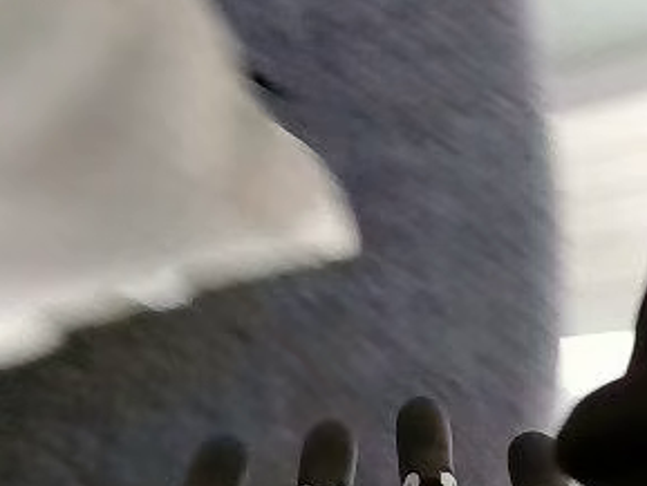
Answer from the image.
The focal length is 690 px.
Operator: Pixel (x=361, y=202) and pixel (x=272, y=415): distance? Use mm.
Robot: 109 mm.
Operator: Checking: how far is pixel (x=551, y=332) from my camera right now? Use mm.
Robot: 323 mm.
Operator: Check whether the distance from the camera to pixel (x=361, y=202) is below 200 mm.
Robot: No.
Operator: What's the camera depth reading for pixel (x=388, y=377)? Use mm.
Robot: 315 mm.
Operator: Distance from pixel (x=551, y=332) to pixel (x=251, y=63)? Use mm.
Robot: 192 mm.
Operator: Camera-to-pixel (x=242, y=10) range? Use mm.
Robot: 323 mm.
